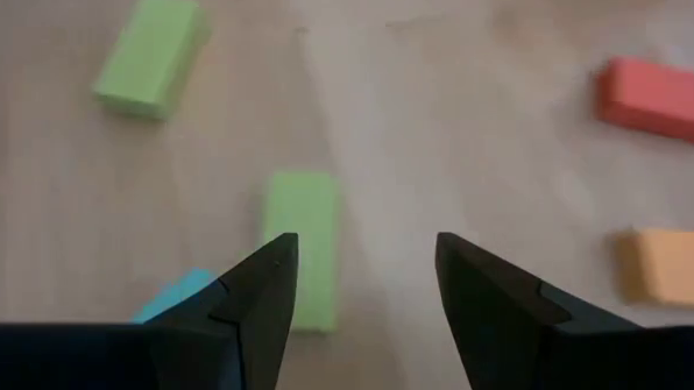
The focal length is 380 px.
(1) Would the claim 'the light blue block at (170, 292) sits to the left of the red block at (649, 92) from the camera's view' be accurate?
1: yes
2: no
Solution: 1
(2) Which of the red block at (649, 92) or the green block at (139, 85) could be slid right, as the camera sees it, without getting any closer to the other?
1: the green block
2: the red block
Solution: 2
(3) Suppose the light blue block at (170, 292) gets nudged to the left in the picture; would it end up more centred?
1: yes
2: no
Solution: 2
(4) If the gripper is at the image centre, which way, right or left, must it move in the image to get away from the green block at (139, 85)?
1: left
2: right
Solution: 2
